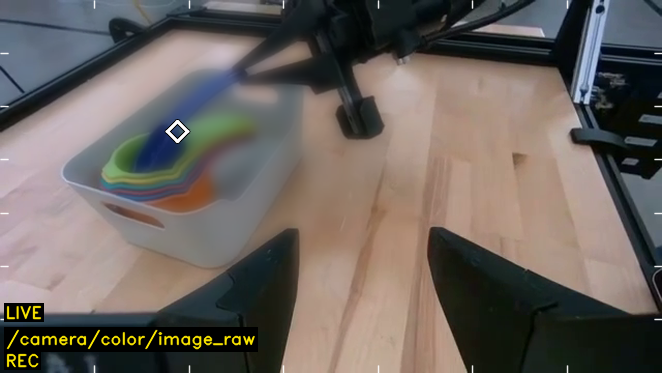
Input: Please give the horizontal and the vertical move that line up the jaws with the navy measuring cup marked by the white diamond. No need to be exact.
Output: That's 14 cm left and 1 cm up.
